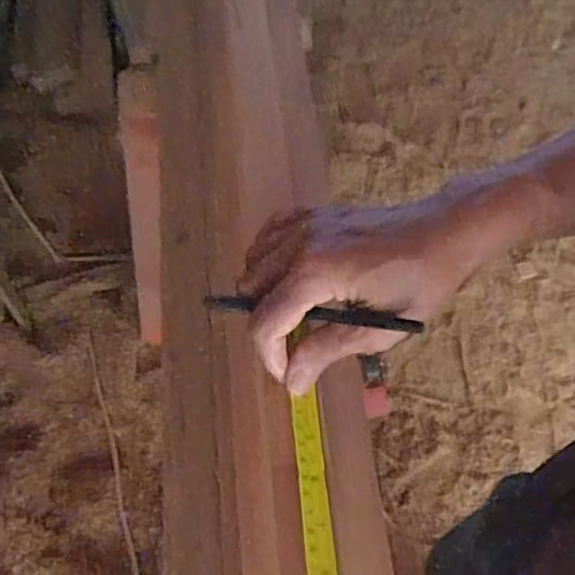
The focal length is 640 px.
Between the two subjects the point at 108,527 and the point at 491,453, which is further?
the point at 491,453

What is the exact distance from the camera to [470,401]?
131.0cm

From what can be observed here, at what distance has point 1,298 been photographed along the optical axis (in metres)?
1.223

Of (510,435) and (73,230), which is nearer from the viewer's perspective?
(510,435)

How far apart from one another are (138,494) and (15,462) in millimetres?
211

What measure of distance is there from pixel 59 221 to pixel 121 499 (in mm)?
615

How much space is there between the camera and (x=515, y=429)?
128.4cm

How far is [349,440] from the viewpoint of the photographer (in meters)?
1.249

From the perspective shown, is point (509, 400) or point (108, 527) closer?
point (108, 527)

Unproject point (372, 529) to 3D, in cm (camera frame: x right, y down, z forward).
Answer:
(15.9, 45.4, 117.8)

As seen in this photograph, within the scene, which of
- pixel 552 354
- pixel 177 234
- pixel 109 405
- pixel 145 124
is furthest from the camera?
pixel 552 354

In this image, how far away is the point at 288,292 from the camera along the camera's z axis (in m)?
0.350

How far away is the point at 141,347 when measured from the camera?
1.259 m

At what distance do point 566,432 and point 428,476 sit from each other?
318mm

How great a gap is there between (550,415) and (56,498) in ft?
3.168

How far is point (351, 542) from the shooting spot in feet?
3.838

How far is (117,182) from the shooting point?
4.663 feet

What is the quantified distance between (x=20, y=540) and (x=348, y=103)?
3.974 ft

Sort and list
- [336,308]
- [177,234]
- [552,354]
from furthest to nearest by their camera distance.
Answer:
[552,354], [177,234], [336,308]

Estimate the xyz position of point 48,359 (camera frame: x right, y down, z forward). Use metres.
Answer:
(-0.441, 0.134, 1.208)

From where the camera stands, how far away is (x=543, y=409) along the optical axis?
130.9 centimetres

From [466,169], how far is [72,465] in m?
1.154

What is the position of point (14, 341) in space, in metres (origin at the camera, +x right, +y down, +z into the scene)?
(-0.500, 0.101, 1.200)
